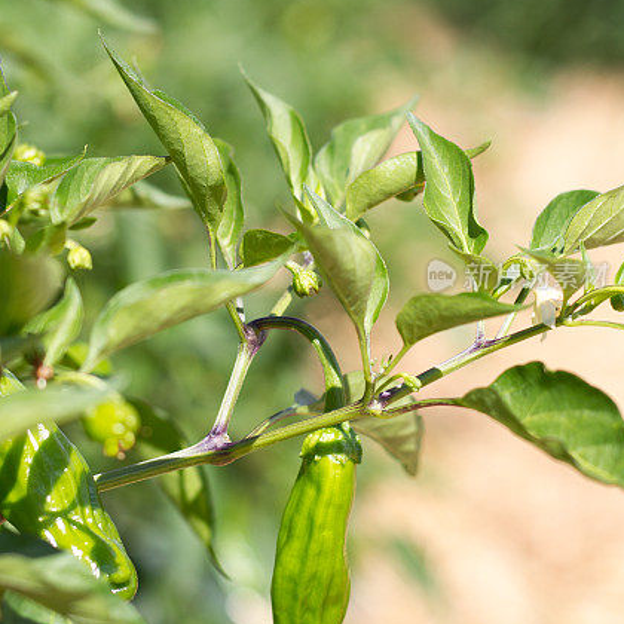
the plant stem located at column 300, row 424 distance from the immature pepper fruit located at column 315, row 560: 7.7 cm.
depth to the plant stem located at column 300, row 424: 49.2 cm.
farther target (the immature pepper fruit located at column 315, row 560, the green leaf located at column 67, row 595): The immature pepper fruit.
